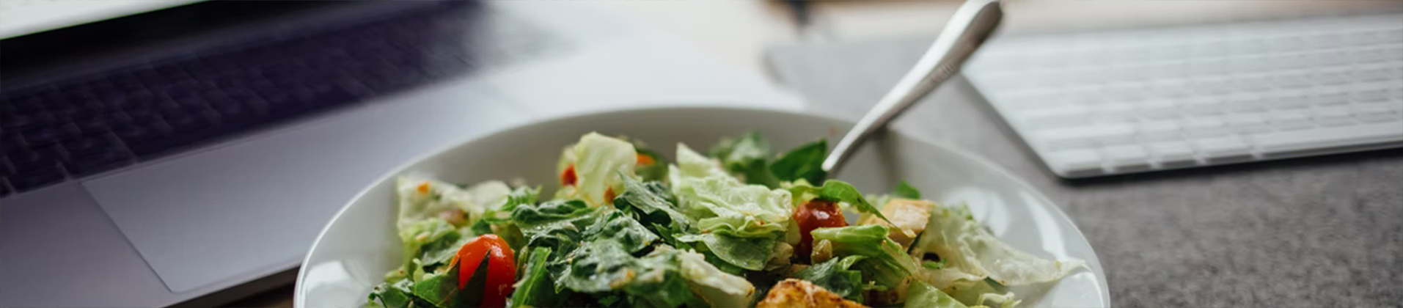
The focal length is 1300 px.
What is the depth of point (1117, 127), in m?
0.510
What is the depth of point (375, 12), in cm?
62.9
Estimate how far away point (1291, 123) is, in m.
0.487
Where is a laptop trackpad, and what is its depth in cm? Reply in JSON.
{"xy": [278, 184], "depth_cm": 44.9}
